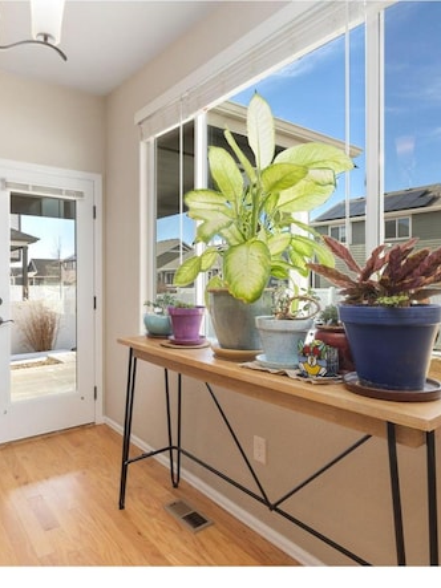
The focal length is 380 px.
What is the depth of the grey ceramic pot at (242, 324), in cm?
146.8
